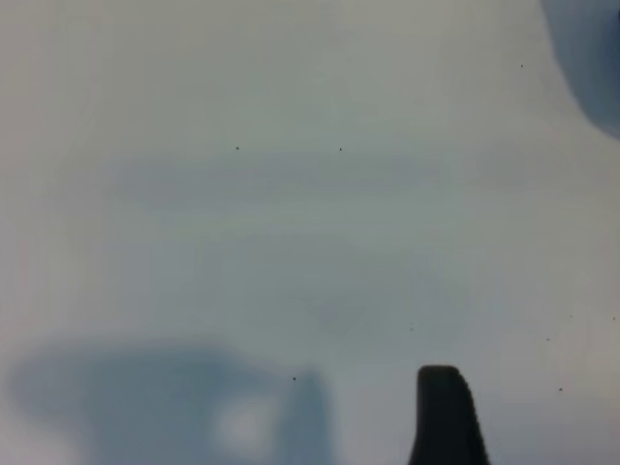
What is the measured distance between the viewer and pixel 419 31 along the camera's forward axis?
43.4 cm

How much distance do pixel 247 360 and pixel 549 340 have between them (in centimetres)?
16.6

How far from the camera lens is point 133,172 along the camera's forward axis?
37.5 centimetres

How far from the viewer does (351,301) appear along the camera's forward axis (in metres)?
0.336

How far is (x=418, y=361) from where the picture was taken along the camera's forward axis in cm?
32.0

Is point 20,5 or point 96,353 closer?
point 96,353

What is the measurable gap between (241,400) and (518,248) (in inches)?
7.21

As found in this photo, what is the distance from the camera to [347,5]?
446mm

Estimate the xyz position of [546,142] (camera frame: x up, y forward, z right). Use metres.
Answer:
(0.060, 0.388, 0.159)

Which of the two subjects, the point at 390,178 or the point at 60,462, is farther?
the point at 390,178

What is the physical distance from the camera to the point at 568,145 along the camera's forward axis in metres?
0.386

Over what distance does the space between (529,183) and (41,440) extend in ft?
1.030

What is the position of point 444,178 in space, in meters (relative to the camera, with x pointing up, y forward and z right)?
(0.035, 0.374, 0.087)

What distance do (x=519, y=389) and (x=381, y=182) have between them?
14.6cm

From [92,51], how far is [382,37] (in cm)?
21.0

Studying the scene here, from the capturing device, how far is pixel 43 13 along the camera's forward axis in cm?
43.8

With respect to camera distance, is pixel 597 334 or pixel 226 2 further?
pixel 226 2

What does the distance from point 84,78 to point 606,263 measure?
362mm

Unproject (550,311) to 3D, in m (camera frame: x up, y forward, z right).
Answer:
(-0.045, 0.333, 0.137)

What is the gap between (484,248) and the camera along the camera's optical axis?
1.152 feet

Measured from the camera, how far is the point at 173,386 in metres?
0.314
